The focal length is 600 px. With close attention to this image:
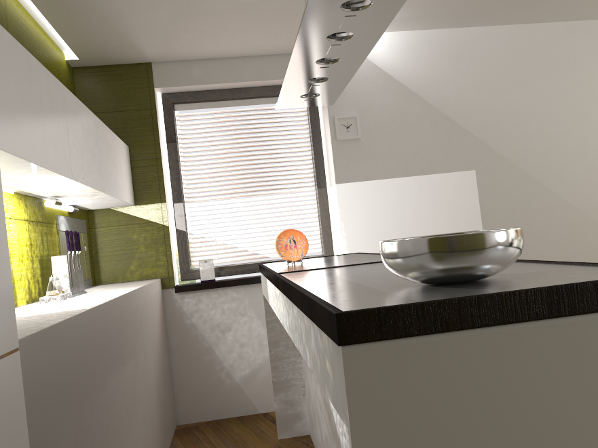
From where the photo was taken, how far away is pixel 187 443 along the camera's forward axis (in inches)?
156

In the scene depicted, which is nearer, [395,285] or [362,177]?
[395,285]

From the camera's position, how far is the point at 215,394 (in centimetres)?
444

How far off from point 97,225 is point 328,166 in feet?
5.83

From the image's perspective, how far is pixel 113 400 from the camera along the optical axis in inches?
96.4

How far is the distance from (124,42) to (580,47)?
11.3 ft

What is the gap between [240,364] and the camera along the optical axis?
4.46 metres

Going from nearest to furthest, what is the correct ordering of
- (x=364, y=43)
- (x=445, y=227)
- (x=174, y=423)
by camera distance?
1. (x=364, y=43)
2. (x=174, y=423)
3. (x=445, y=227)

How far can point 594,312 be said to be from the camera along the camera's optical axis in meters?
1.01

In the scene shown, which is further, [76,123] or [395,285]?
[76,123]

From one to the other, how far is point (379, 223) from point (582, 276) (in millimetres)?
3363

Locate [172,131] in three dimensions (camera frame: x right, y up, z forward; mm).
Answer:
(-965, 702, 4630)

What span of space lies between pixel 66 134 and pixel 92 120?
60 cm

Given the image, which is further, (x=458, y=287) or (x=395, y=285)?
(x=395, y=285)

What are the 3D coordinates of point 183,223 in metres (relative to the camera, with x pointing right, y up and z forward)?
(-0.88, 0.00, 4.61)

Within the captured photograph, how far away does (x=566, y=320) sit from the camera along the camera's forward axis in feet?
3.29

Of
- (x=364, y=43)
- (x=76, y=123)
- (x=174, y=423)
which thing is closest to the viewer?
(x=364, y=43)

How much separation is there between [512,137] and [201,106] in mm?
2422

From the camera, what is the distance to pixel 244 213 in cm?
471

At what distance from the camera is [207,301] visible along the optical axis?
4.46 metres

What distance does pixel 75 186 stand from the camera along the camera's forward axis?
297 cm

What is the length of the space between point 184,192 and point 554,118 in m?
2.94

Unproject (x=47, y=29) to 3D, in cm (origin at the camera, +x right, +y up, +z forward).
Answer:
(-154, 119, 377)
